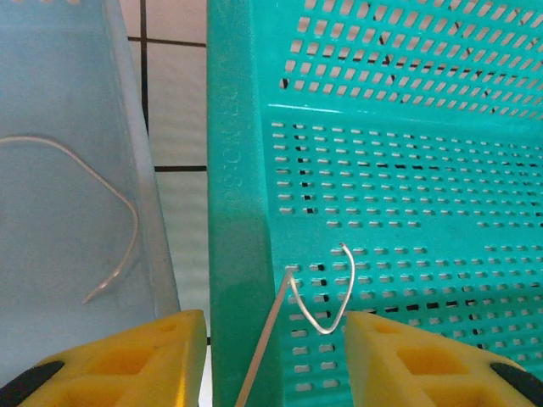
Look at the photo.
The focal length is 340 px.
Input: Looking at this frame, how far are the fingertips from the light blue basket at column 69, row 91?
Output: 7.5in
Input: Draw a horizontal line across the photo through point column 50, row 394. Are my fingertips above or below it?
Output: Above
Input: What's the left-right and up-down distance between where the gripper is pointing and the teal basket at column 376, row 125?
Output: Right by 3.1in; up by 0.6in
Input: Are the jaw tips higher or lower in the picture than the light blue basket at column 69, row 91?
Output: Lower
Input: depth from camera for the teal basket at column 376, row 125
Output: 10.0in
